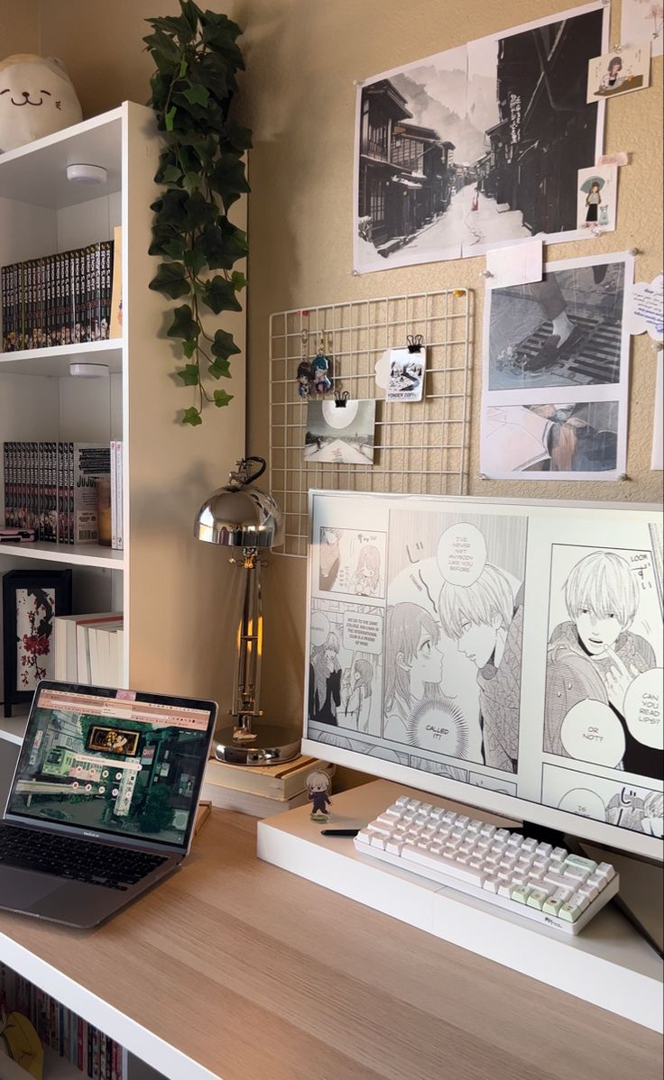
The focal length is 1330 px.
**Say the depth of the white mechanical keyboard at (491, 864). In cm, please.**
156

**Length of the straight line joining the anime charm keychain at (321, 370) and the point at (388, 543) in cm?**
37

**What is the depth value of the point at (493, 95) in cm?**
176

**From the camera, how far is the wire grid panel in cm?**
189

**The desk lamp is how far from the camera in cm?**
185

